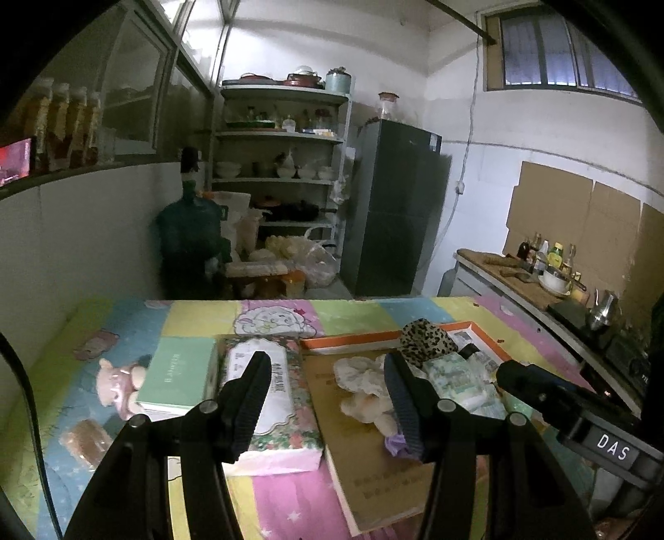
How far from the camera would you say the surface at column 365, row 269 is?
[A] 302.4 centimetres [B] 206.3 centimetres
[B]

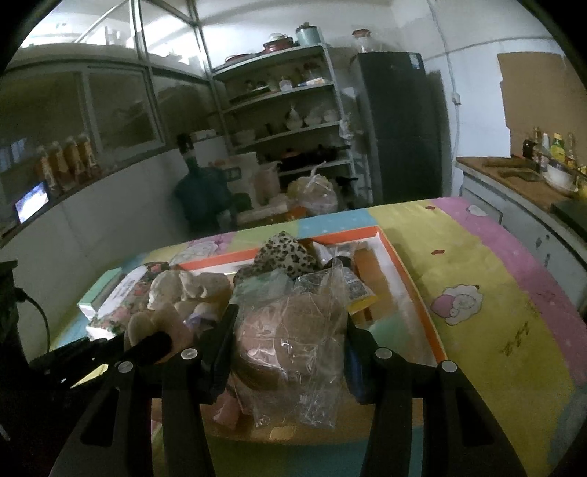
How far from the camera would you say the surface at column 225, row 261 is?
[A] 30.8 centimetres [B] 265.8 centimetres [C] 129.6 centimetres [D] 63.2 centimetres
[A]

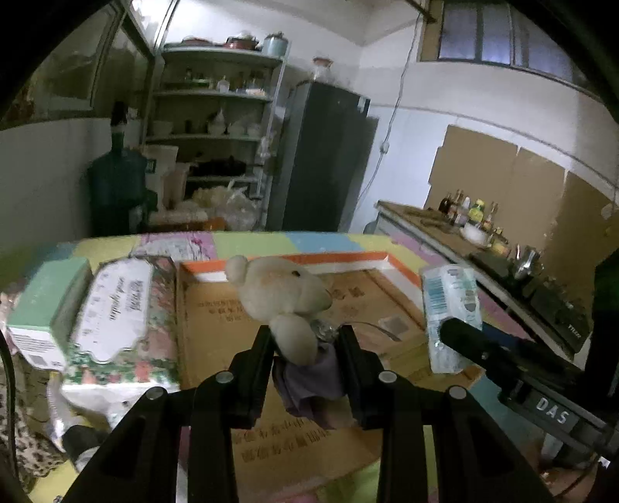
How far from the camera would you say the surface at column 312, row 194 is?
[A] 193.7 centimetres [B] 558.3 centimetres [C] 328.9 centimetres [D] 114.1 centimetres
[A]

